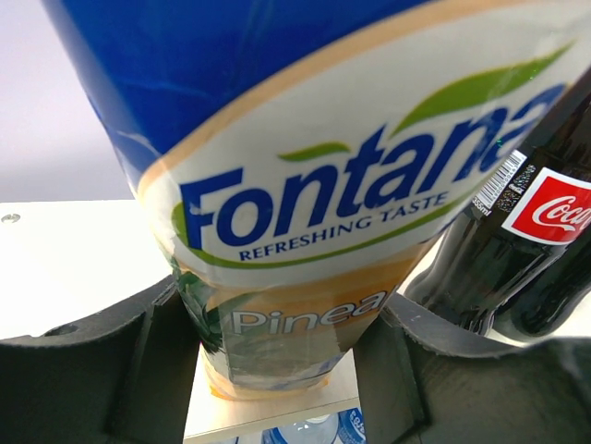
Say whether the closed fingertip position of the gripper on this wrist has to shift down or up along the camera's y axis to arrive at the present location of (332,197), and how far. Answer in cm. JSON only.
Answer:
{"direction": "up", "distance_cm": 2.2}

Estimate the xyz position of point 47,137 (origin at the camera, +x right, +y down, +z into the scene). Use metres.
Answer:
(-0.195, -0.069, 0.282)

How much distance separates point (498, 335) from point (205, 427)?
216 mm

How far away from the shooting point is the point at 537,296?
0.250m

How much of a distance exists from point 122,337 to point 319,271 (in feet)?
0.138

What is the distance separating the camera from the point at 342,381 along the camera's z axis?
0.222 metres

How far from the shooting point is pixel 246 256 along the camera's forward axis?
6.6 centimetres

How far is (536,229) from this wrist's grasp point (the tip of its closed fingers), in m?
0.127

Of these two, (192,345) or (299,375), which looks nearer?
(192,345)

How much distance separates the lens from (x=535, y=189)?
0.165 metres

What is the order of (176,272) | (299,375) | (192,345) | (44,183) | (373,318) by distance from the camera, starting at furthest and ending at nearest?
1. (44,183)
2. (299,375)
3. (192,345)
4. (373,318)
5. (176,272)

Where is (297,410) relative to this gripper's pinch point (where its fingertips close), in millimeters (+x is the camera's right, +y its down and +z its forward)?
(8, 88, 56)

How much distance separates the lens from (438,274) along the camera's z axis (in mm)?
229

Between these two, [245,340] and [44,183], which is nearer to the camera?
[245,340]

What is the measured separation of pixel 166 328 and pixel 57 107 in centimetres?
25.9

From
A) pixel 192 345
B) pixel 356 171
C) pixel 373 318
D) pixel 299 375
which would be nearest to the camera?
pixel 356 171

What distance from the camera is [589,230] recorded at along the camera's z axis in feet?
0.688

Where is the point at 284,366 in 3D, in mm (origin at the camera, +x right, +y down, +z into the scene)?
(-3, 50, 127)

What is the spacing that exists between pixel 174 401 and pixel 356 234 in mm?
77

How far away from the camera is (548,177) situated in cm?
16.1

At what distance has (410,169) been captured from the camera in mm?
55

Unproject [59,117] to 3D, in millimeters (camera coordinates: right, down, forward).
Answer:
(-183, -83, 278)

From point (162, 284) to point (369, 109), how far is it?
0.088m

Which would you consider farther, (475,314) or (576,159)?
(475,314)

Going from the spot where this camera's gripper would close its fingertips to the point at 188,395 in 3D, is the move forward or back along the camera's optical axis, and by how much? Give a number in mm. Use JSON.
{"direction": "back", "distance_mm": 33}

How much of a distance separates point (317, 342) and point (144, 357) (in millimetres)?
48

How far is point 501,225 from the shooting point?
0.181 meters
